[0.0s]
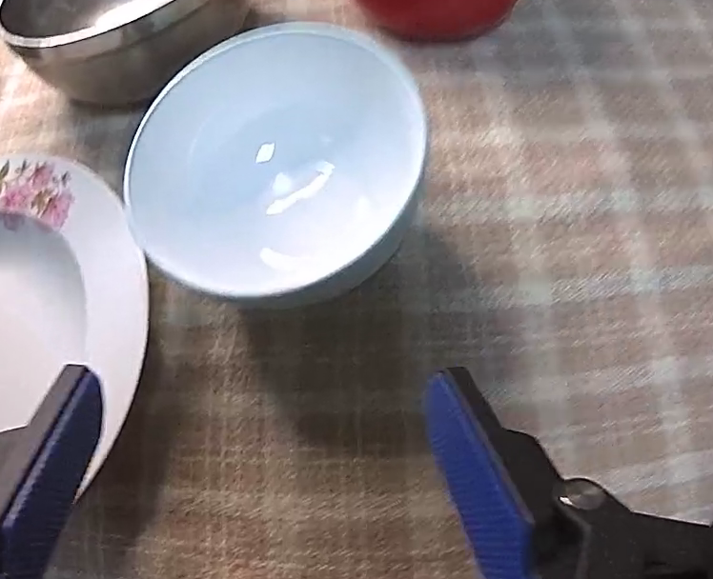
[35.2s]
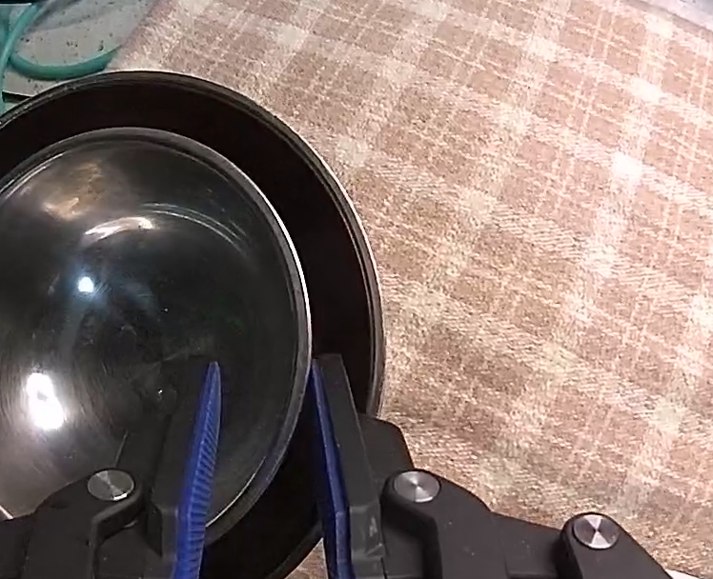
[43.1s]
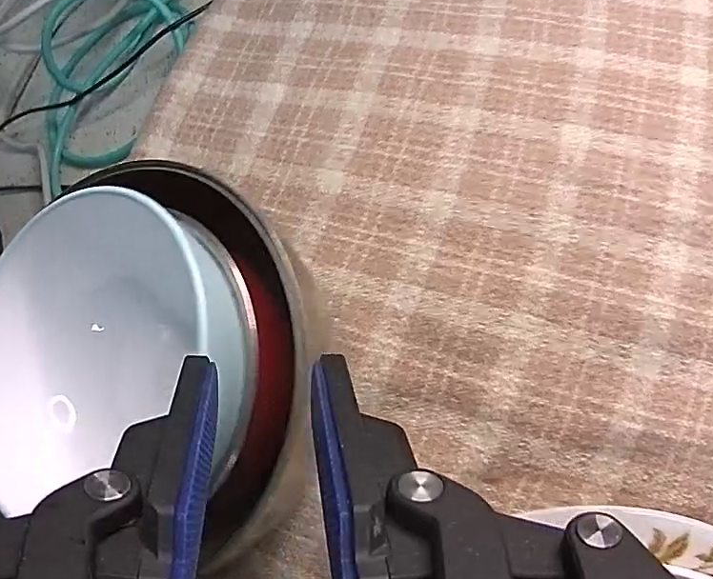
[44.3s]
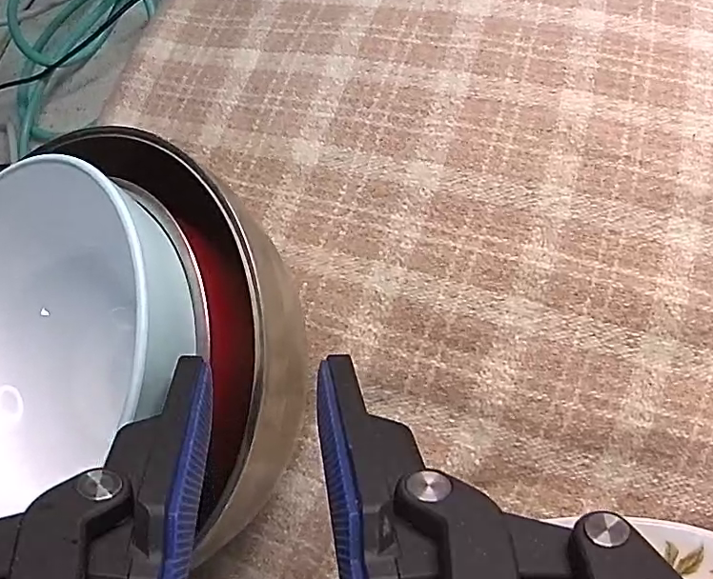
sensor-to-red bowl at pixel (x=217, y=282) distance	0.144 m
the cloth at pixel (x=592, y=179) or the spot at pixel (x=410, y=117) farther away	the spot at pixel (x=410, y=117)
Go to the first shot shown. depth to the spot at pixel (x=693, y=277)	0.240 m
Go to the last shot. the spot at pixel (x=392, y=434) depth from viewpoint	0.099 m
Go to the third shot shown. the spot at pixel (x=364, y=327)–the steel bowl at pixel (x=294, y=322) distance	0.070 m
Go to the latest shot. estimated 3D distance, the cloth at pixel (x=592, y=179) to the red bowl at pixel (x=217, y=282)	0.127 m
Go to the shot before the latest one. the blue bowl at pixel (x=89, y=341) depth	0.175 m
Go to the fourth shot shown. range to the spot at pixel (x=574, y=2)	0.204 m
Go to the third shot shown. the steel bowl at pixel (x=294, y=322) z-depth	0.160 m
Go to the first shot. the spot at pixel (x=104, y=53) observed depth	0.270 m
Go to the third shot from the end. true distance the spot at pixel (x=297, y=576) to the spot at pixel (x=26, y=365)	0.107 m
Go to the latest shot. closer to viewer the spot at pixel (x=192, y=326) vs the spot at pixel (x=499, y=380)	the spot at pixel (x=192, y=326)
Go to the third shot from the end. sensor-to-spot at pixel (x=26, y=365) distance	0.150 m
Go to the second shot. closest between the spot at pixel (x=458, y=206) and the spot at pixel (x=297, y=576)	the spot at pixel (x=297, y=576)
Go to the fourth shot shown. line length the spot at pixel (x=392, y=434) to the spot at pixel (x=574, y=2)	0.190 m
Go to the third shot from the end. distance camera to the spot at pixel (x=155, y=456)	0.087 m
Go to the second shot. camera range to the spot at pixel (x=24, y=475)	0.140 m
